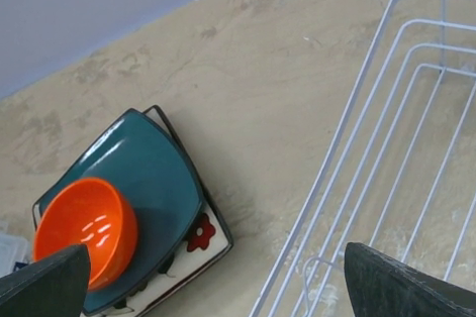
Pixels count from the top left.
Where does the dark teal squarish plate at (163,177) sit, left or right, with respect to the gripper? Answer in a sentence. To line up with the dark teal squarish plate at (163,177), the gripper must shift left.
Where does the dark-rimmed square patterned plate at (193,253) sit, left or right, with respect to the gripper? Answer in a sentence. To line up with the dark-rimmed square patterned plate at (193,253), the gripper must shift left.
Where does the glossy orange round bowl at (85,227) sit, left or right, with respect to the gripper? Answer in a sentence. To line up with the glossy orange round bowl at (85,227), the gripper must shift left.
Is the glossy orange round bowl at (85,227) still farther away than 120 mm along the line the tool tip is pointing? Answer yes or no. yes
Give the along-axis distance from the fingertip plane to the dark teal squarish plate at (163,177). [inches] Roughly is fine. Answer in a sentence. The remaining forward travel before the fingers are even with the dark teal squarish plate at (163,177) is 9 in.
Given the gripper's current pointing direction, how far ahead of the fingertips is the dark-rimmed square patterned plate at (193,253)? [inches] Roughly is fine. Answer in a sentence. The along-axis distance from the fingertips to the dark-rimmed square patterned plate at (193,253) works out to 6 in.
